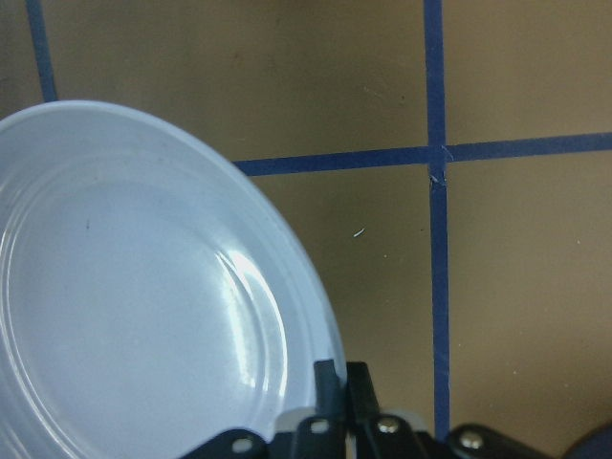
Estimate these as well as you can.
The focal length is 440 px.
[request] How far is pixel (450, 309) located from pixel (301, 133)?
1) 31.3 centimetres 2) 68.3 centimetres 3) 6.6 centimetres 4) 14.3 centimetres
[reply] 4) 14.3 centimetres
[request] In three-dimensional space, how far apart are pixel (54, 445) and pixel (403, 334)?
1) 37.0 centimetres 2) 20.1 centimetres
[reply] 2) 20.1 centimetres
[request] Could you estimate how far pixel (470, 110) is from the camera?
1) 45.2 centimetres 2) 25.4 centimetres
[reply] 2) 25.4 centimetres
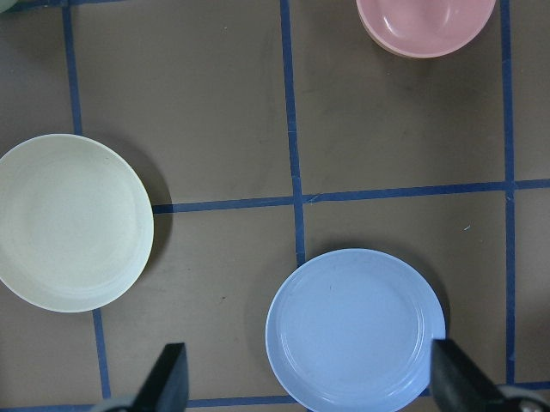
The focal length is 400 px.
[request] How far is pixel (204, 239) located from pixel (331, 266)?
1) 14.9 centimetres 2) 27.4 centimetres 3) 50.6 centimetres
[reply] 1) 14.9 centimetres
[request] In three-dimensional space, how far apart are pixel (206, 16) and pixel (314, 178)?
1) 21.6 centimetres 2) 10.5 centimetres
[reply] 1) 21.6 centimetres
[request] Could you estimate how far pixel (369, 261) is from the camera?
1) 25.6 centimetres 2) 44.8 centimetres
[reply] 2) 44.8 centimetres
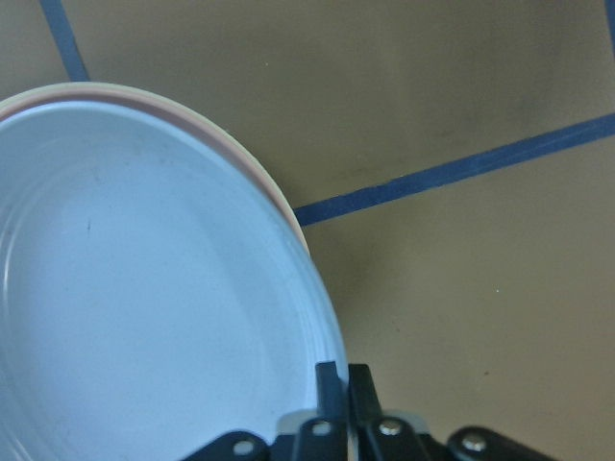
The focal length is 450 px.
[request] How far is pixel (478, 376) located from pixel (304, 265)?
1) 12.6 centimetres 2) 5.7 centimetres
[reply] 1) 12.6 centimetres
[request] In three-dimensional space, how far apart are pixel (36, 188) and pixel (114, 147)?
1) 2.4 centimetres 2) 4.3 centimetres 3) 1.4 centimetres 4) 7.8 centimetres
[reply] 2) 4.3 centimetres
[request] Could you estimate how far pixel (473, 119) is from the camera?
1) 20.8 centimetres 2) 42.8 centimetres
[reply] 1) 20.8 centimetres
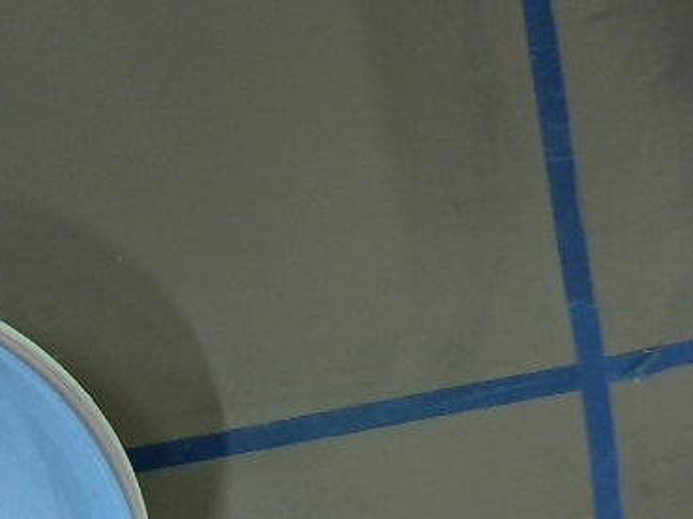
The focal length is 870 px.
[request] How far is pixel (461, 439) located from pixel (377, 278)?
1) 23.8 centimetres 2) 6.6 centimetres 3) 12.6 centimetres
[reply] 2) 6.6 centimetres
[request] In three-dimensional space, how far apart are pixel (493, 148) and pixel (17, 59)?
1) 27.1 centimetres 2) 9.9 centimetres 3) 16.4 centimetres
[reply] 3) 16.4 centimetres
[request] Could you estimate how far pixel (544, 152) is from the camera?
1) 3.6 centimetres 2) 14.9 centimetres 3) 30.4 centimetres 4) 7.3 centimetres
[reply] 3) 30.4 centimetres
